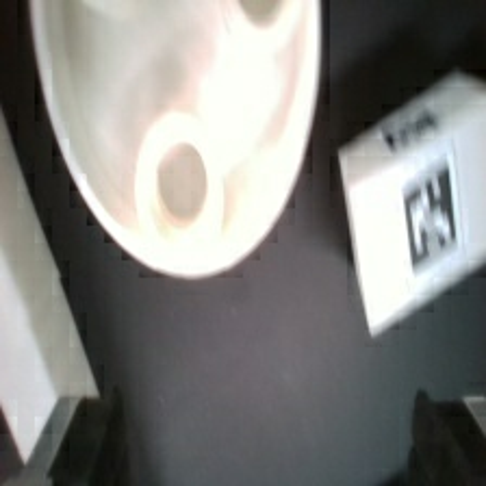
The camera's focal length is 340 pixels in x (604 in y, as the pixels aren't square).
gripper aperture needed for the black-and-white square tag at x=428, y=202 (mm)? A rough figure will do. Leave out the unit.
20
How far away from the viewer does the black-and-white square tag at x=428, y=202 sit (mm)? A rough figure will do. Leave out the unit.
140
